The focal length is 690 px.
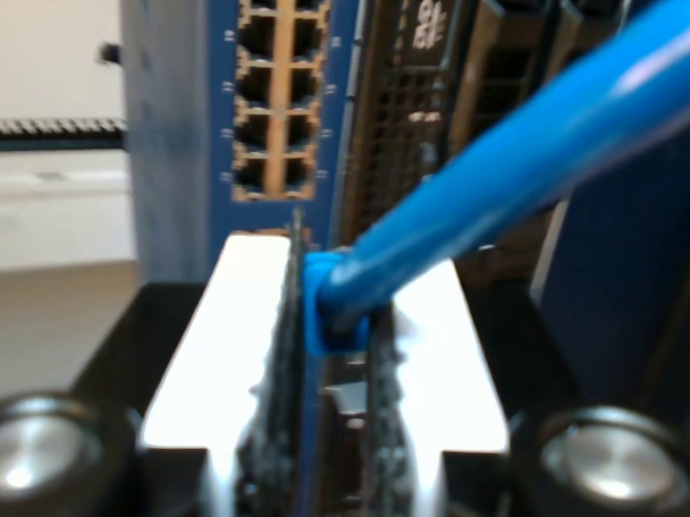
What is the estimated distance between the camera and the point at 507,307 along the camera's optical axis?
9.2cm

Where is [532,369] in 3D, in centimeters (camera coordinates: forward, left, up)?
(7.8, -2.1, -1.3)

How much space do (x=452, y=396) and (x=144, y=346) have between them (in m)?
0.036

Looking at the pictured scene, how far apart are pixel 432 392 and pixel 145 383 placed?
31mm

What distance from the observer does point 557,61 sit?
8.76 inches

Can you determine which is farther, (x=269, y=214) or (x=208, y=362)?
(x=269, y=214)

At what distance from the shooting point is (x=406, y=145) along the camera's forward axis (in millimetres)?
228

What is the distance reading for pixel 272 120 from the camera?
8.61 inches

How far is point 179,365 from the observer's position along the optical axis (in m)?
0.076

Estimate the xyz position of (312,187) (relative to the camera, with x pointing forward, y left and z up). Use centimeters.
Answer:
(23.3, 1.1, 2.4)

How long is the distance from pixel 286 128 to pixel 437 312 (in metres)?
0.146

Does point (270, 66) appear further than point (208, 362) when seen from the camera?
Yes

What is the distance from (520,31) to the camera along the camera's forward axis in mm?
213

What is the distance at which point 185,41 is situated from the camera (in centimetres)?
22.6

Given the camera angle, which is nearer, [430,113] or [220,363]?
[220,363]

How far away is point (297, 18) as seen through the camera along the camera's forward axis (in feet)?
0.669
